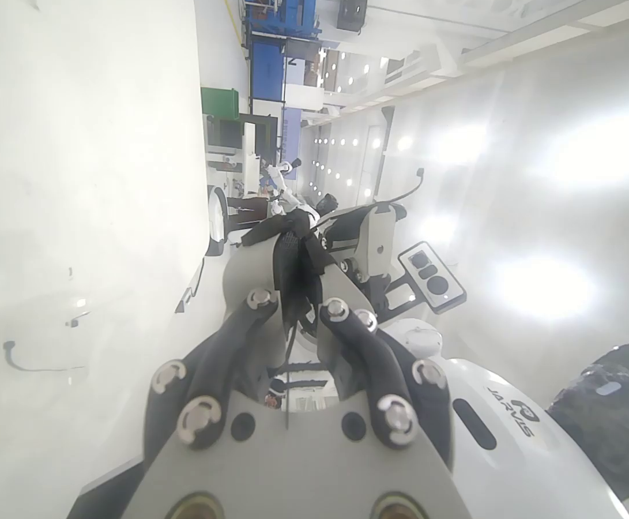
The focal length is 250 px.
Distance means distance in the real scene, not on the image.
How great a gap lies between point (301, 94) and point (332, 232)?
6.425 metres

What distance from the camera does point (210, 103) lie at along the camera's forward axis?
2.011 metres

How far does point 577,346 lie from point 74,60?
4740mm

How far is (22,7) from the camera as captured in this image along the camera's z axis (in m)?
0.161

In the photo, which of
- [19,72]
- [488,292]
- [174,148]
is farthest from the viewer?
[488,292]

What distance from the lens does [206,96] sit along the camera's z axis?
1991 mm

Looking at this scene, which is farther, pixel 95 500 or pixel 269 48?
pixel 269 48

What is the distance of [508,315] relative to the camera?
3.946 meters

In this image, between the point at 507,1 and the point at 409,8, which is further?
the point at 409,8

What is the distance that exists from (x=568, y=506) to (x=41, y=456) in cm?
53.8

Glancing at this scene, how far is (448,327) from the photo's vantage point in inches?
190.95

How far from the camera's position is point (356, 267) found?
187 millimetres

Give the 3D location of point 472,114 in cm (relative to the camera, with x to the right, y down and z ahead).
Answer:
(248.9, -231.1, 401.4)

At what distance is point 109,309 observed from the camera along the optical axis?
287 mm

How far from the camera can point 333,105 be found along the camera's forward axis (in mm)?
5993

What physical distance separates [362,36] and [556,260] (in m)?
4.430

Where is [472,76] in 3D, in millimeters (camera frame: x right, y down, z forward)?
(2493, -2915, 3978)
